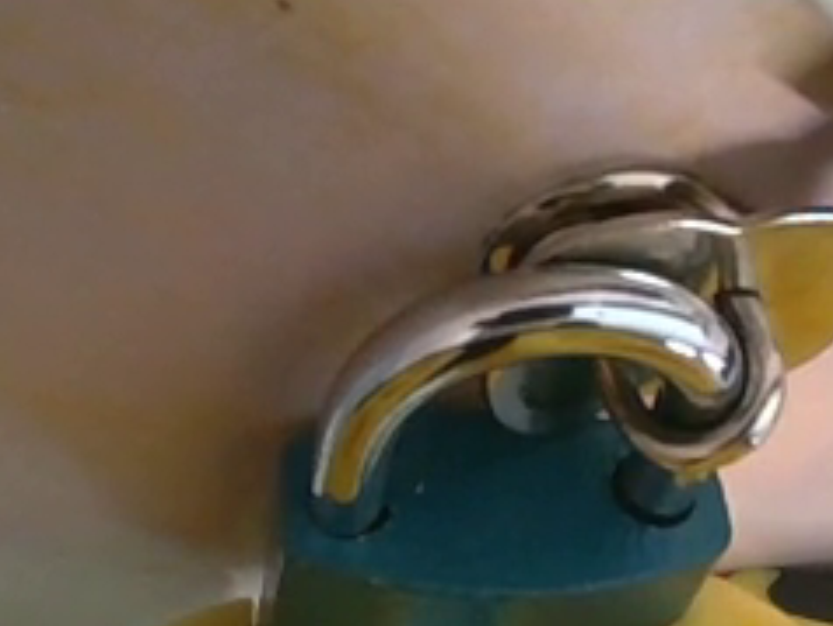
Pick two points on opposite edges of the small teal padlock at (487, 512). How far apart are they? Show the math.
True size ≈ 2.5 cm
Edge pixels: (283, 464), (709, 565)
Size in the image = sqrt((709 - 283)^2 + (565 - 464)^2) = 438 px
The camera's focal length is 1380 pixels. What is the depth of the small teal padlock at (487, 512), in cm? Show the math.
Depth = focal length * true size / size in the image = 1380 * 2.5 / 438 = 7.9 cm
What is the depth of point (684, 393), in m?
0.069
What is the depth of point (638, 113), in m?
0.062
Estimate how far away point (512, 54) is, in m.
0.058
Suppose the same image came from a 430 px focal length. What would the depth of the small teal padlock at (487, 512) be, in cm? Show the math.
Depth = focal length * true size / size in the image = 430 * 2.5 / 438 = 2.5 cm
